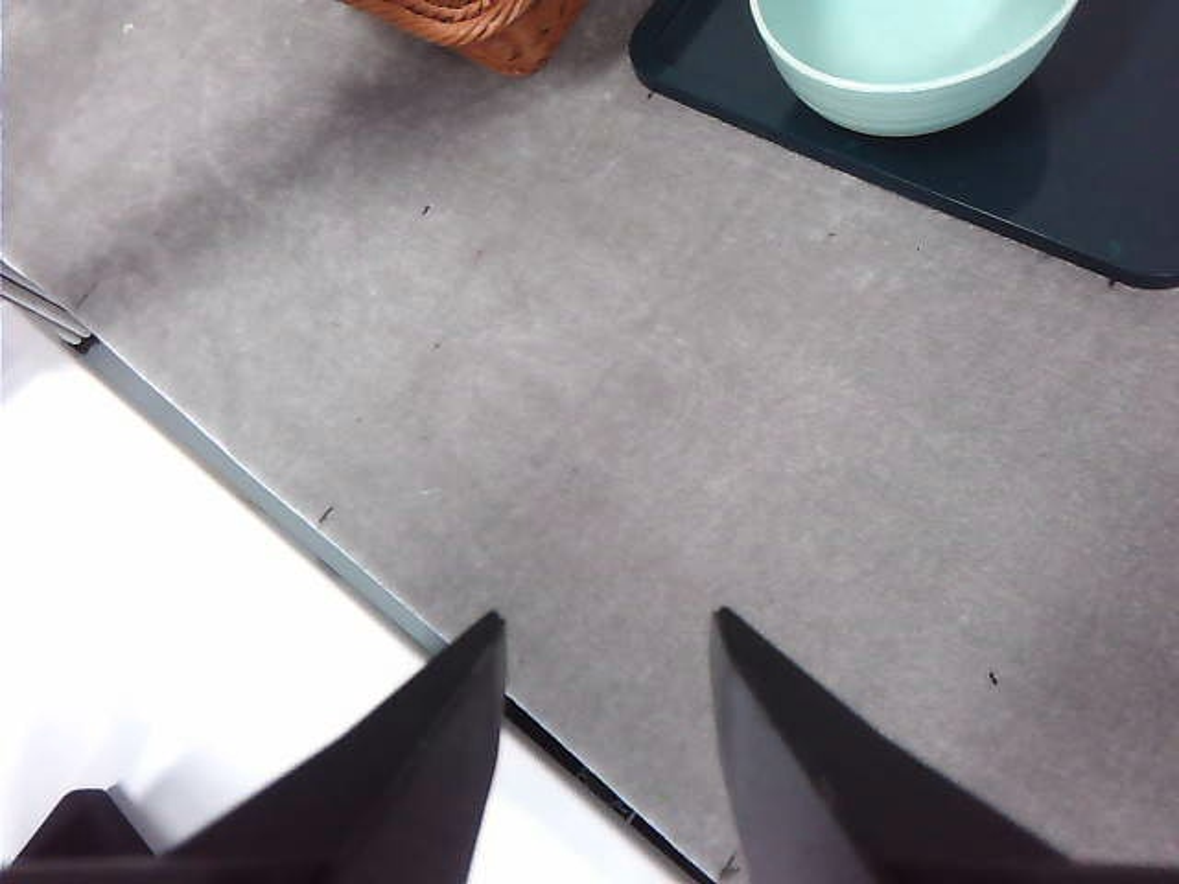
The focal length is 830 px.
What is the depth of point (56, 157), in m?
0.519
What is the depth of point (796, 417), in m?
0.322
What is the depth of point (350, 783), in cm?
7.7
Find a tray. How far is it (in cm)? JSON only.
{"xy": [1104, 185], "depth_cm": 31.4}
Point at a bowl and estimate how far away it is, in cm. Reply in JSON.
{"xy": [914, 67], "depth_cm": 35.3}
